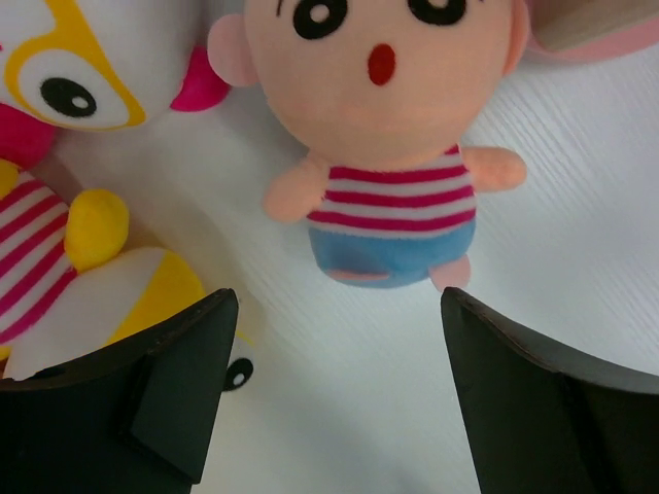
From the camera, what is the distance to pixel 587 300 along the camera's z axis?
0.891 ft

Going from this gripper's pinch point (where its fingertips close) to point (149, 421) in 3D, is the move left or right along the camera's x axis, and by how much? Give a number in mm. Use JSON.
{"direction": "left", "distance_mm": 40}

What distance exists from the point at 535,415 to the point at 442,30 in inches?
5.22

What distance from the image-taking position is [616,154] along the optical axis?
0.246 meters

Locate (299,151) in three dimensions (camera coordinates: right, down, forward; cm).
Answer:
(-2.1, -5.7, 24.0)

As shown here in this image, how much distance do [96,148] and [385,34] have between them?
7.26 inches

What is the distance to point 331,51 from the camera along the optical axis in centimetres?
15.2

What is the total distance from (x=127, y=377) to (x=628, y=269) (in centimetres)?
30.4

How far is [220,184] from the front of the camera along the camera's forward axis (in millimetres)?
244

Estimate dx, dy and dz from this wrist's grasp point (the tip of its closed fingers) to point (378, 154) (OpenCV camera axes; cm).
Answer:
(1.8, -5.9, 2.4)

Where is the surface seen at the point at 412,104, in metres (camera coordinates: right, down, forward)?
(0.030, -0.055, 0.155)

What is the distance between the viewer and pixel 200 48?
0.677ft

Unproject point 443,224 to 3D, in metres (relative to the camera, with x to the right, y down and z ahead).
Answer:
(0.051, -0.011, 0.190)

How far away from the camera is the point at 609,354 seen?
283 mm

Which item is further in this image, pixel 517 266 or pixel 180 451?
pixel 517 266

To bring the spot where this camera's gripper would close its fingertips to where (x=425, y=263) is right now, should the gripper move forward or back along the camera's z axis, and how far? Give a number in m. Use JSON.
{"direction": "forward", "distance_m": 0.045}

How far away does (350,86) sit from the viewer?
6.07 inches

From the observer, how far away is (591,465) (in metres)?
0.064

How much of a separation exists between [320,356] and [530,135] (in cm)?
19.5

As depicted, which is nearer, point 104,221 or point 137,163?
point 104,221

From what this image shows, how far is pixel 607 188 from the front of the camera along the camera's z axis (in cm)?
25.2

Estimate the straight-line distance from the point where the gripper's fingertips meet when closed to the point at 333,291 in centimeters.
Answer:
11.5

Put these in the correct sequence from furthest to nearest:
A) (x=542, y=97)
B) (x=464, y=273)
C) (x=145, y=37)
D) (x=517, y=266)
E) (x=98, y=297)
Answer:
(x=517, y=266)
(x=542, y=97)
(x=464, y=273)
(x=98, y=297)
(x=145, y=37)

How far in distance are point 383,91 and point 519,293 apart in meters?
0.181

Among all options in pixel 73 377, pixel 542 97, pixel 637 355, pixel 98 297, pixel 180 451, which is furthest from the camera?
pixel 637 355

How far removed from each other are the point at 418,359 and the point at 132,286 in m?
0.188
